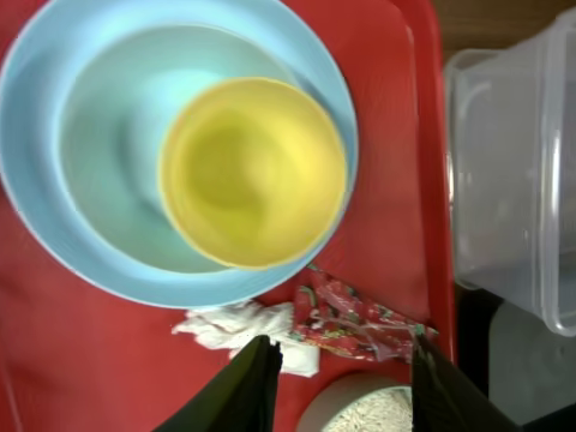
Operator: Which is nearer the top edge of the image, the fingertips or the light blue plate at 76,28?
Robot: the light blue plate at 76,28
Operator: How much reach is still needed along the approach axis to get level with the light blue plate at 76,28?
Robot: 13.9 cm
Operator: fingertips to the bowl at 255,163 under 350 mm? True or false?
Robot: true
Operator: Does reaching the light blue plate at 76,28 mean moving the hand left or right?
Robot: left
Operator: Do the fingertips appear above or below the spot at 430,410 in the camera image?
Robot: above
